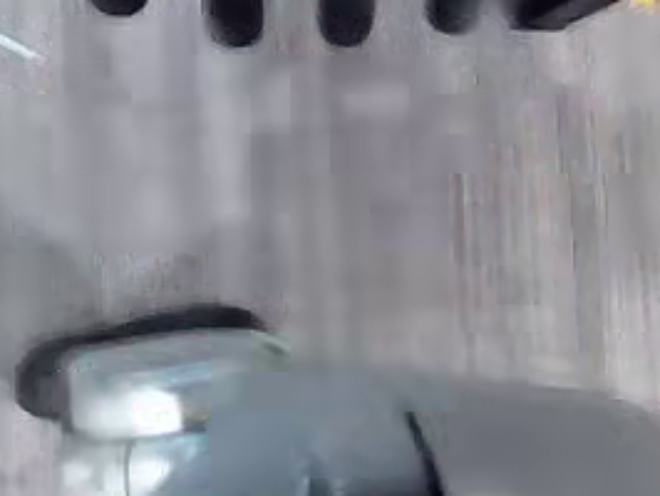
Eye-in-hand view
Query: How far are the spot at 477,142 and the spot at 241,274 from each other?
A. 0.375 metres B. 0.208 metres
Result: B. 0.208 metres
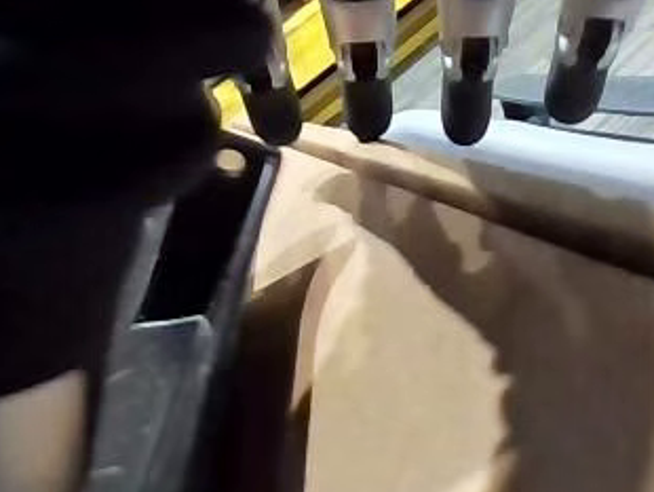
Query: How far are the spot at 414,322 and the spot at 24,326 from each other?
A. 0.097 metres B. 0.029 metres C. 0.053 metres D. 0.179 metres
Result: A. 0.097 metres
